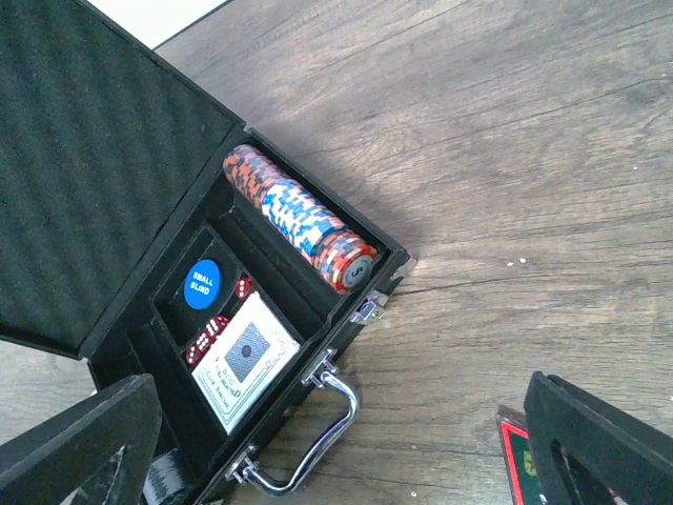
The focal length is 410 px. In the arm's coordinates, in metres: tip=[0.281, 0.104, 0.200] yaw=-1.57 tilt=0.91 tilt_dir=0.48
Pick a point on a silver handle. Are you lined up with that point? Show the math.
Silver handle: pixel (250, 473)
Spot straight below the gripper: (498, 399)
Error right in the image ≈ -0.171 m
Error up in the image ≈ -0.053 m
Image right, in the arm's axes = (cos(yaw), sin(yaw)) = (cos(-1.57), sin(-1.57)) = (0.001, -1.000)
Image up, in the arm's axes = (-sin(yaw), cos(yaw)) = (1.000, 0.001)
Move = error right × image right + error up × image up = -0.171 × (0.001, -1.000) + (-0.053) × (1.000, 0.001) = (-0.053, 0.171) m
New position = tip + move = (0.281, 0.104) + (-0.053, 0.171) = (0.228, 0.275) m
Length of the move = √((-0.053)² + 0.171²) = 0.179 m
Lined up (within 0.02 m)? 0.179 ≥ 0.02, so no
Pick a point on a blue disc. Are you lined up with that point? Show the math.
Blue disc: pixel (204, 279)
Spot straight below the gripper: (498, 399)
Error right in the image ≈ -0.252 m
Error up in the image ≈ 0.105 m
Image right, in the arm's axes = (cos(yaw), sin(yaw)) = (cos(-1.57), sin(-1.57)) = (0.001, -1.000)
Image up, in the arm's axes = (-sin(yaw), cos(yaw)) = (1.000, 0.001)
Move = error right × image right + error up × image up = -0.252 × (0.001, -1.000) + 0.105 × (1.000, 0.001) = (0.105, 0.252) m
New position = tip + move = (0.281, 0.104) + (0.105, 0.252) = (0.386, 0.356) m
Length of the move = √(0.105² + 0.252²) = 0.273 m
Lined up (within 0.02 m)? 0.273 ≥ 0.02, so no
